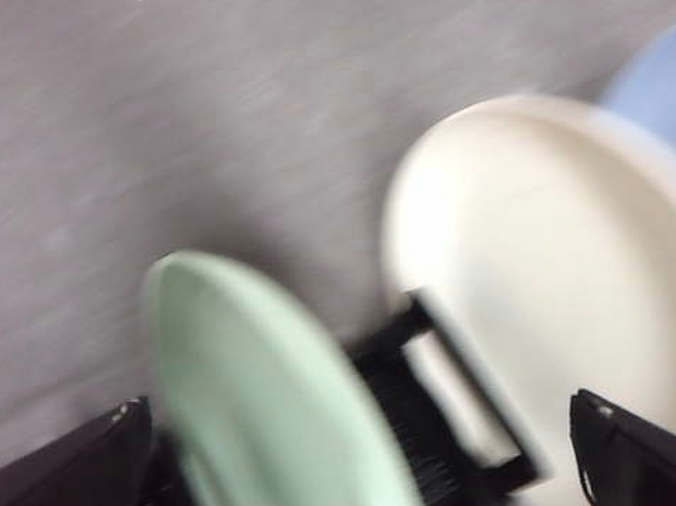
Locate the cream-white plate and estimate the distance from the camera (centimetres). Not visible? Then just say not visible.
x=577, y=300, 28.0 cm
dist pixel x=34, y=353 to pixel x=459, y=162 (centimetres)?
27.4 cm
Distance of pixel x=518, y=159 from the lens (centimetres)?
27.3 cm
